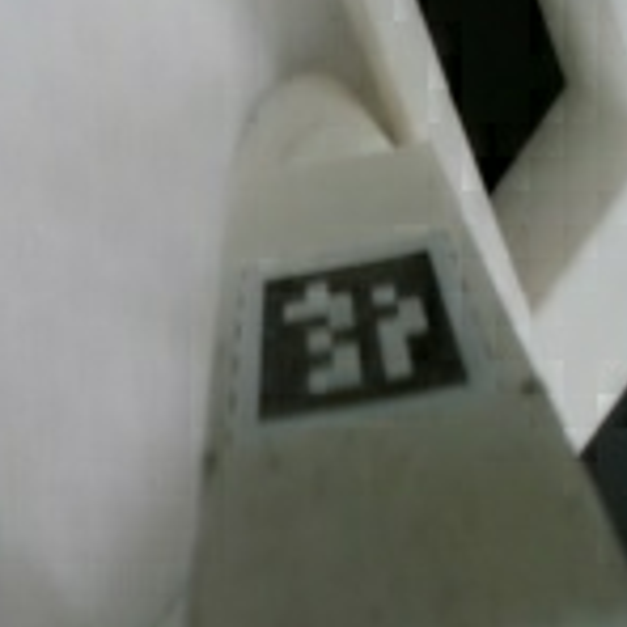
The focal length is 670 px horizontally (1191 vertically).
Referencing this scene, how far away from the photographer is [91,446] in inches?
5.36

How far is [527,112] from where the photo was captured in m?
0.141

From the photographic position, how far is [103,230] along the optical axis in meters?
0.128

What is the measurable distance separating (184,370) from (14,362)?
0.103 feet

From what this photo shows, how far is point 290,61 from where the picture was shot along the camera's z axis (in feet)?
0.421

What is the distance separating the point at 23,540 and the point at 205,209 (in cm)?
5.4

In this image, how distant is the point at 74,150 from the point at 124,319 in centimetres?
2.0

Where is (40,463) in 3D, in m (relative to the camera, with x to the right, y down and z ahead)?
(-0.054, 0.017, 0.135)

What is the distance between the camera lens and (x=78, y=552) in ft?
0.460

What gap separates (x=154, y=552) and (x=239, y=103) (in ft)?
0.187

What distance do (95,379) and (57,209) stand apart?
20 millimetres

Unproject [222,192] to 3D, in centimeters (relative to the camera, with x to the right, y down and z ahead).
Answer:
(-1.8, -1.3, 13.1)

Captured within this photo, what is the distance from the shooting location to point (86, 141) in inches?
4.90

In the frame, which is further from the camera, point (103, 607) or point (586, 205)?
point (103, 607)

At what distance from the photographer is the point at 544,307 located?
120 mm

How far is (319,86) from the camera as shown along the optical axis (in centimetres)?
12.6

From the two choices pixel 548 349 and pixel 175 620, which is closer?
pixel 548 349

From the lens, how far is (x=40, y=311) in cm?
12.9

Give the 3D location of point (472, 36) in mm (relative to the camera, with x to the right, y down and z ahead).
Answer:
(32, -32, 136)

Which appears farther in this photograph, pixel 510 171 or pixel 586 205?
pixel 510 171
